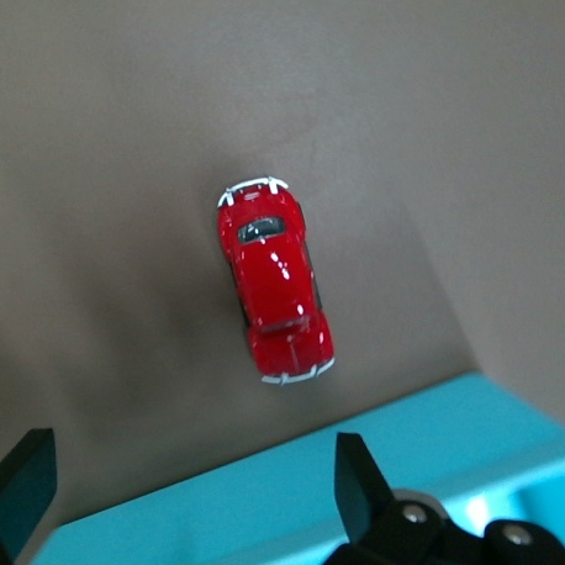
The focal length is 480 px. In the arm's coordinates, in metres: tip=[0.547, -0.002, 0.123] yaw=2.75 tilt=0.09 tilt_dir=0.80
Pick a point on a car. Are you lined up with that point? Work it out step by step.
Car: at (259, 216)
Where the gripper would land: (217, 330)
Offset right in the image ~ 0.024 m
Offset up in the image ~ 0.070 m
Image right, in the arm's axes = (cos(yaw), sin(yaw)) = (cos(2.75), sin(2.75)) = (-0.924, 0.382)
Image up, in the arm's axes = (-sin(yaw), cos(yaw)) = (-0.382, -0.924)
Move = offset right * image right + offset up * image up = 0.024 * (-0.924, 0.382) + 0.070 * (-0.382, -0.924) = (-0.049, -0.056) m
Goal = tip + move = (0.547, -0.002) + (-0.049, -0.056) = (0.498, -0.058) m
Distance to move = sqrt((-0.049)**2 + (-0.056)**2) = 0.074 m
Lined up (within 0.02 m)? 0.074 >= 0.02, so no
